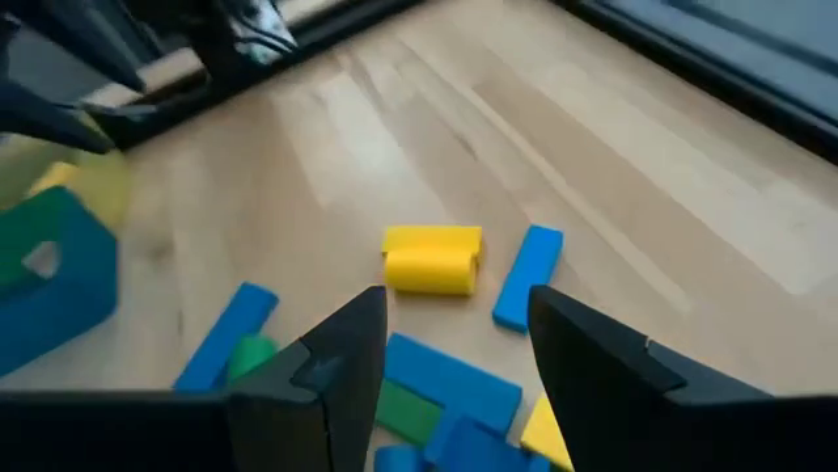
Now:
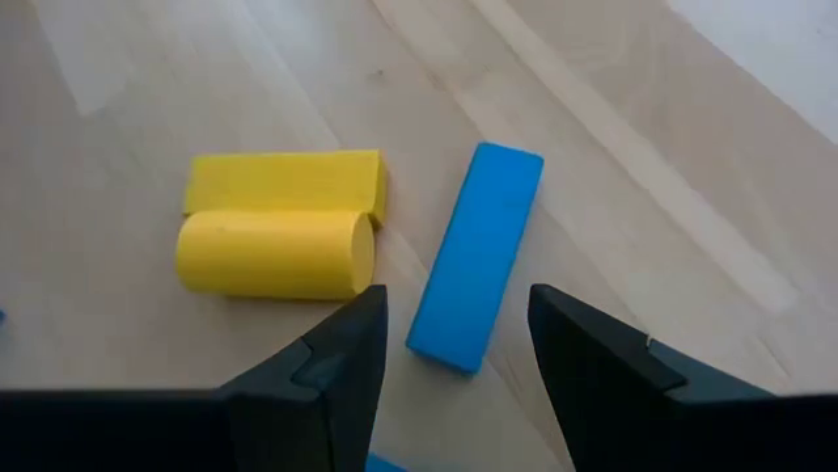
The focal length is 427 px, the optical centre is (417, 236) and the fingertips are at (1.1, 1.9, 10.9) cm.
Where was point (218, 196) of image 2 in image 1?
[400, 244]
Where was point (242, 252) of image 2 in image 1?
[416, 267]
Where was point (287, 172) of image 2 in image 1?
[434, 235]
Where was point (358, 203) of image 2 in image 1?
[470, 251]
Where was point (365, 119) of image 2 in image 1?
[472, 213]
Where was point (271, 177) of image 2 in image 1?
[426, 237]
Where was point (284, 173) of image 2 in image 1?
[433, 236]
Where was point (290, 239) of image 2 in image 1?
[438, 263]
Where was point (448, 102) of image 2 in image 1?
[515, 207]
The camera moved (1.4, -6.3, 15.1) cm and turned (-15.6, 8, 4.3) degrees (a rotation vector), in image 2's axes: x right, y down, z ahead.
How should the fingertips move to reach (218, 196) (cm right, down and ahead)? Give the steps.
Same point in image 1: (400, 244)
Lens distortion: small
With the camera's turn undone = (400, 244) rotated by (15.6, -8, -4.3) degrees = (334, 128)
Shift in x = 334 - 218 = 116 px
Pixels from centre = 334 - 417 = -83 px
Depth = (focal length * move right - pixels from centre * move ahead) / shift = (427 * 1.4 - (-83) * 15.1) / 116 = (597.8 - (-1253.3)) / 116 = 1851.1 / 116 = 16.0 cm
Right of the camera = (x - centre x) * depth / focal length = (218 - 417) * 16.0 / 427 = -7.5 cm
Down from the camera = (y - centre y) * depth / focal length = (196 - 236) * 16.0 / 427 = -1.5 cm
Offset = (right, down, depth) - fingertips = (-7.5, -1.5, 16.0) - (1.1, 1.9, 10.9) = (-8.6, -3.4, 5.1) cm
If I closed now, would that point be between the fingertips? no
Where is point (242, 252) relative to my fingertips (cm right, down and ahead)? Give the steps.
Same point in image 1: (416, 267)
Lens distortion: small
With the camera's turn undone = (416, 267) rotated by (15.6, -8, -4.3) degrees = (353, 151)
Shift in x = 353 - 242 = 111 px
Pixels from centre = 353 - 417 = -64 px
Depth = (focal length * move right - pixels from centre * move ahead) / shift = (427 * 1.4 - (-64) * 15.1) / 111 = (597.8 - (-966.4)) / 111 = 1564.2 / 111 = 14.1 cm
Right of the camera = (x - centre x) * depth / focal length = (242 - 417) * 14.1 / 427 = -5.8 cm
Down from the camera = (y - centre y) * depth / focal length = (252 - 236) * 14.1 / 427 = 0.5 cm
Offset = (right, down, depth) - fingertips = (-5.8, 0.5, 14.1) - (1.1, 1.9, 10.9) = (-6.9, -1.4, 3.2) cm
If I closed now, would that point be between the fingertips? no
